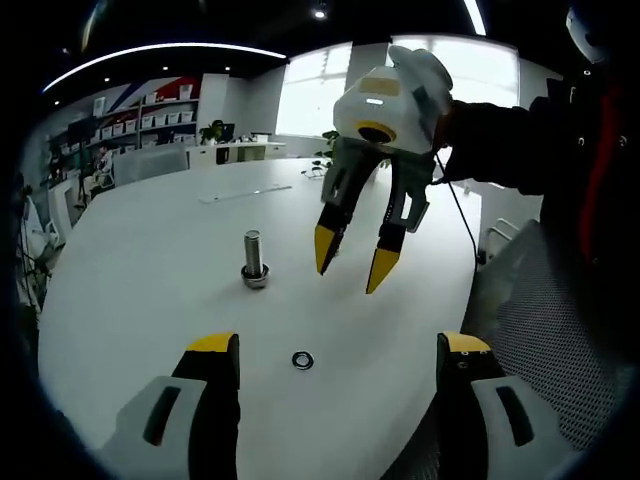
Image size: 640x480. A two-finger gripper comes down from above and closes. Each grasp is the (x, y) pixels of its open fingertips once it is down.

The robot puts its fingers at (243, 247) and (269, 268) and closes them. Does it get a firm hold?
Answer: Yes

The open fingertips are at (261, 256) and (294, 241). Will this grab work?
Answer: No

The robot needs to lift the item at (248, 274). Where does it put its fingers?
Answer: [[237, 260], [270, 258]]

